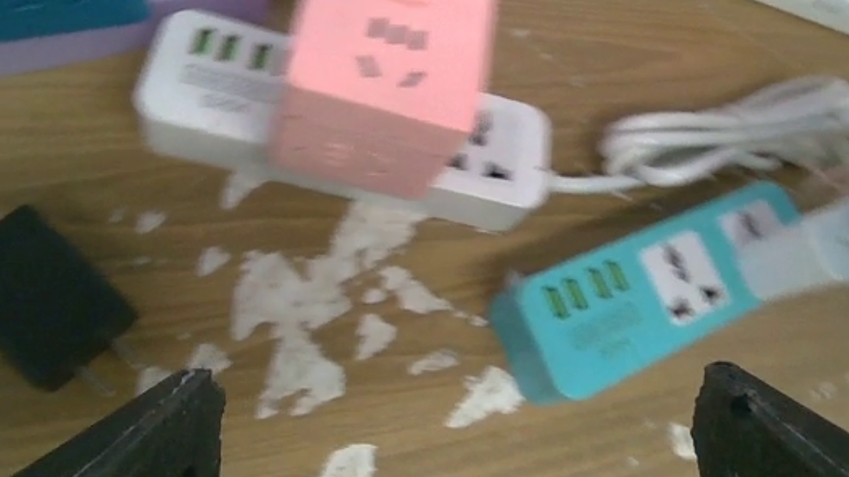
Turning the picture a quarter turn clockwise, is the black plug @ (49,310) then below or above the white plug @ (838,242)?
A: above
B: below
A

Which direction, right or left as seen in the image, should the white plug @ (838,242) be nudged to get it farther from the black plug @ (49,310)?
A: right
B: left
A

